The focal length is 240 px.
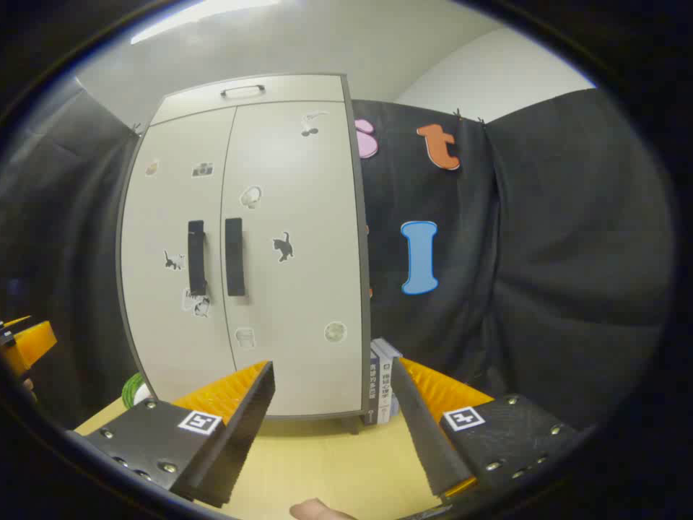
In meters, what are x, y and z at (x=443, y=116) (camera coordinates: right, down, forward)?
(0.521, -0.847, 0.912)

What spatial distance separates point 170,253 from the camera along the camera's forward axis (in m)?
0.394

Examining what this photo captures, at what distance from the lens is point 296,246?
1.356 feet

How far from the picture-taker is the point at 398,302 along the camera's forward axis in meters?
0.930

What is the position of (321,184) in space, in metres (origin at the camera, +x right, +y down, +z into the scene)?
(-0.046, -0.164, 0.421)

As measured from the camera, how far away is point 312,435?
0.436m

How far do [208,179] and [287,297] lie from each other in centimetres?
32.4

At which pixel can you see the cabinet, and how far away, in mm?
(250, 245), 403 mm

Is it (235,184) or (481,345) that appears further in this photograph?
(481,345)

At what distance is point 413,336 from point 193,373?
2.854 ft

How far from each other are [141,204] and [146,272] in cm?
19.2

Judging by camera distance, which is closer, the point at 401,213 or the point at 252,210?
the point at 252,210

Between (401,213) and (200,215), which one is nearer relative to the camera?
(200,215)

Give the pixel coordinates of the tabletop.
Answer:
[323,462]

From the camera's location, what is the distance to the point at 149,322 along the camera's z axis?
14.54 inches

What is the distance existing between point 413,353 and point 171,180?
1.157 meters

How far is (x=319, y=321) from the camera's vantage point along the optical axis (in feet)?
1.377

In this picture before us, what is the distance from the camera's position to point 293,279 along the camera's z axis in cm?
41.3

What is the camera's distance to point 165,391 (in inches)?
13.84
